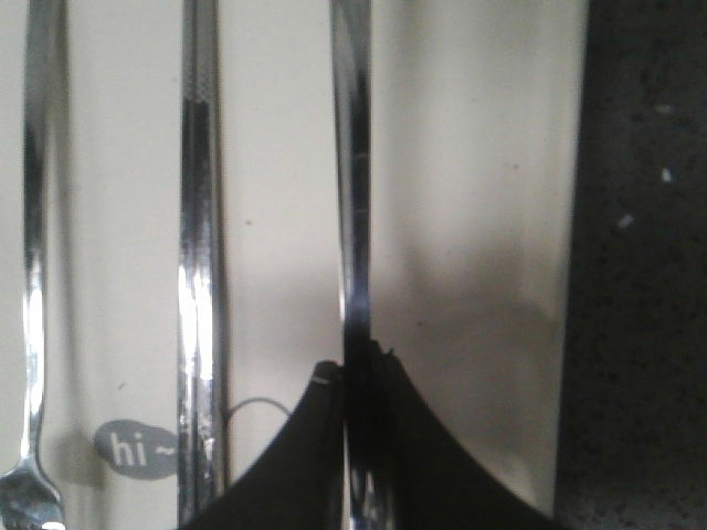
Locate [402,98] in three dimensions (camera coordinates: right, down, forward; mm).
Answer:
(12, -36, 129)

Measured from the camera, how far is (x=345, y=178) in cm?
12.2

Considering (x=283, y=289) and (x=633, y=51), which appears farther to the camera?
(x=283, y=289)

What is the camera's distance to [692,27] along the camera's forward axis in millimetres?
112

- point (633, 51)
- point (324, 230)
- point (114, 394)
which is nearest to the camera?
point (633, 51)

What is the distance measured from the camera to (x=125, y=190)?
153 mm

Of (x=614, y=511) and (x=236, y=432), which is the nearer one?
(x=614, y=511)

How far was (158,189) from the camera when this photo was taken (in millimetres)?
150

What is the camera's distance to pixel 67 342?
0.17 metres

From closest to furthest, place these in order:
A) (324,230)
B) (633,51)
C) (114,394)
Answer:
(633,51)
(324,230)
(114,394)

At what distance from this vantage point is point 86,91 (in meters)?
0.15

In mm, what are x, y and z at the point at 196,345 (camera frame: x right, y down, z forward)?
(-43, 26, 152)

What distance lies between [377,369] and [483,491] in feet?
0.13

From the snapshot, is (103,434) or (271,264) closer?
(271,264)

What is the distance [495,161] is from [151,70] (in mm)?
93

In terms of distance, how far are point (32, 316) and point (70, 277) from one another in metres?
0.02

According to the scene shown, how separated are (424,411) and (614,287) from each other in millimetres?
59

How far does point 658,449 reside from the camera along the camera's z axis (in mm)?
123

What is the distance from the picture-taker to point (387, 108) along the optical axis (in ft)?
0.43

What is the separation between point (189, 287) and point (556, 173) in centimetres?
9.8

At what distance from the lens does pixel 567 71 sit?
0.385 feet

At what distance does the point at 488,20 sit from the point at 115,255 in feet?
0.38

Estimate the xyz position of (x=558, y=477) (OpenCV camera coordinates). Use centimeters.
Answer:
(4.9, 5.3, 12.9)
